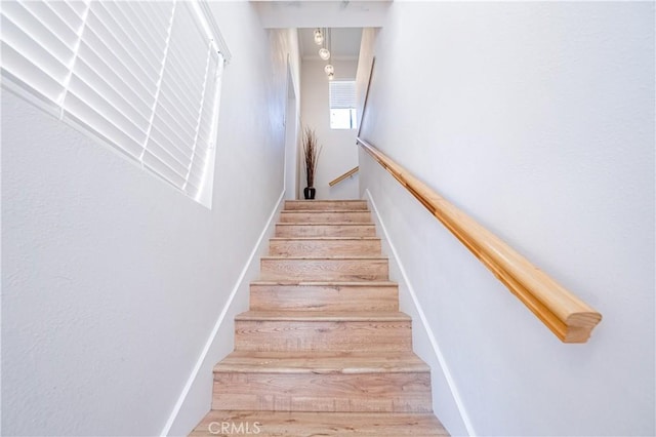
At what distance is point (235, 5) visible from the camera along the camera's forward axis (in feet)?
5.37

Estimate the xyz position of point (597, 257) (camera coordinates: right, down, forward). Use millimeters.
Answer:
(455, 67, 492)

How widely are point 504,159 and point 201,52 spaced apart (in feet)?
4.05

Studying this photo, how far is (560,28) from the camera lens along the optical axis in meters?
0.57

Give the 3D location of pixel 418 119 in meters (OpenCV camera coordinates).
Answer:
(0.44, -0.48, 1.42)

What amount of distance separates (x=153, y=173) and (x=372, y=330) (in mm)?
1150

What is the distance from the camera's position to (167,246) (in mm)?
928

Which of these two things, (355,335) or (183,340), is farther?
(355,335)

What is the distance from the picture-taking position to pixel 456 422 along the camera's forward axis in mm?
951

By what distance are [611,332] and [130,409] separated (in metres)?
1.05

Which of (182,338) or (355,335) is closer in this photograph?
(182,338)

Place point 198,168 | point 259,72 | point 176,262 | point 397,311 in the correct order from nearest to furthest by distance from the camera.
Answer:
point 176,262, point 198,168, point 397,311, point 259,72

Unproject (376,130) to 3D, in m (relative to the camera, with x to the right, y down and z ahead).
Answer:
(0.43, -0.77, 2.56)

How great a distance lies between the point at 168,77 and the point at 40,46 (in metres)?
0.46

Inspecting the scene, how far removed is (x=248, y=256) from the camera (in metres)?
1.81

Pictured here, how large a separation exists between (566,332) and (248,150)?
5.88 ft

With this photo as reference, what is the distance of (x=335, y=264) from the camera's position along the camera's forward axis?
1954 mm

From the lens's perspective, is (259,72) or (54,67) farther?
(259,72)

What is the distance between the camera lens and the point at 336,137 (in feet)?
17.6

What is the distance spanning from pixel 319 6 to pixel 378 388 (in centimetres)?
251

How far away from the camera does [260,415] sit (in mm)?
1122

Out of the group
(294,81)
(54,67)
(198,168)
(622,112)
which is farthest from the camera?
(294,81)

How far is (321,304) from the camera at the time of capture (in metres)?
1.66
